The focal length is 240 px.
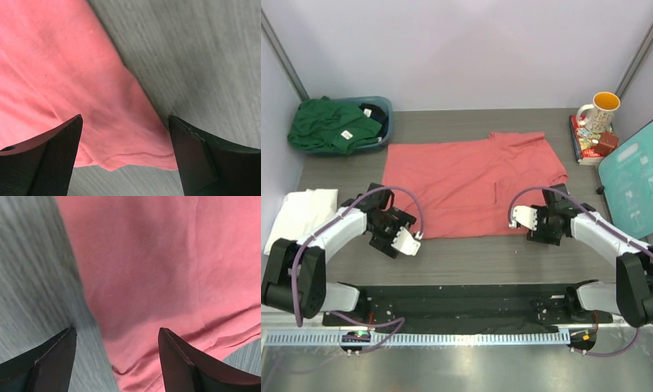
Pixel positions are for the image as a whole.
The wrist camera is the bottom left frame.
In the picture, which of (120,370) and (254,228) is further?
(120,370)

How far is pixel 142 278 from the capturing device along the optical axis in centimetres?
13.7

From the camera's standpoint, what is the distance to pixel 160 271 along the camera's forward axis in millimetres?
137

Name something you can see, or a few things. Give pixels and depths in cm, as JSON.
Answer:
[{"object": "red shirt", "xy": [166, 250], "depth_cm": 13.3}]

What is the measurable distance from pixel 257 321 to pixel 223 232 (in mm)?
91

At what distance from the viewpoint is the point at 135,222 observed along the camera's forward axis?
0.389 feet

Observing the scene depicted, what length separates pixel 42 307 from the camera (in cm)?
13.4

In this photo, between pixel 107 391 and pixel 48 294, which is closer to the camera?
pixel 48 294

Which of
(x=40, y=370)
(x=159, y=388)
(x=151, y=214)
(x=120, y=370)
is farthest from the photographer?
(x=159, y=388)

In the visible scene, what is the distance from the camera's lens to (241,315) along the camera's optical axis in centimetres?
18.2

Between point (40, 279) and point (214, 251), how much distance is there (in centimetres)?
10.3

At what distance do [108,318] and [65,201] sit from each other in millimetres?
75

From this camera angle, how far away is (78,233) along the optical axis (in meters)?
0.11

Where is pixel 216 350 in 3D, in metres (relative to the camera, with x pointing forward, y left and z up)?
(0.203, -0.074, -0.049)

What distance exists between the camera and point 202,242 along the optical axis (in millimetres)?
140

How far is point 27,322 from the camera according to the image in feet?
0.45

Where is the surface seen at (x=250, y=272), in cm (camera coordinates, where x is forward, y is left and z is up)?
(17.0, -8.5, 1.5)
